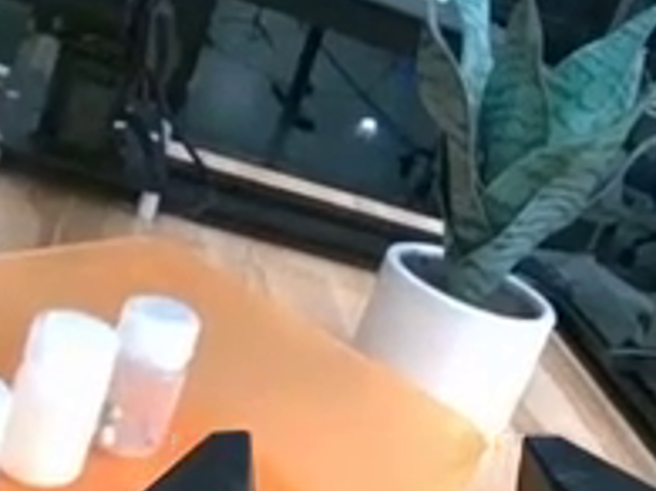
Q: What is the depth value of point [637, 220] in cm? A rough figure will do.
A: ~334 centimeters
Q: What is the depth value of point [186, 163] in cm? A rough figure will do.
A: ~79 centimeters
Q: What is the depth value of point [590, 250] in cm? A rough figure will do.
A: ~356 centimeters
